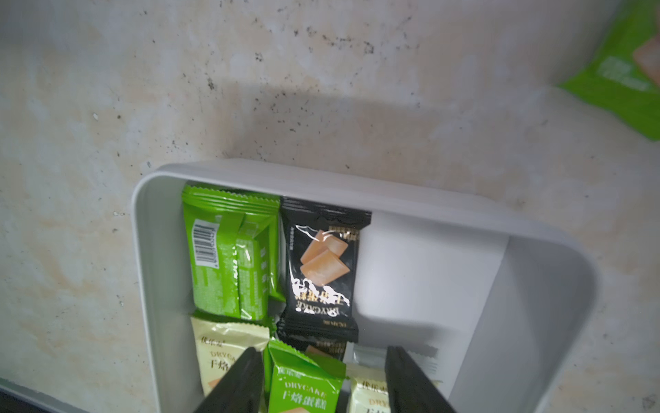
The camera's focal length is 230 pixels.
(1) How far is the black packet at (322, 272) from the end effector fingertips?
Solution: roughly 0.046 m
(2) Based on the wrist camera, what up or down move of the end effector aligns it with the green packet at (303, 388)?
Solution: down 0.063 m
(3) State whether the green packet at (303, 388) appears left or right of the gripper.
Solution: left
(4) What's the remaining forward stroke to the green packet at (303, 388)?
Solution: roughly 0.020 m
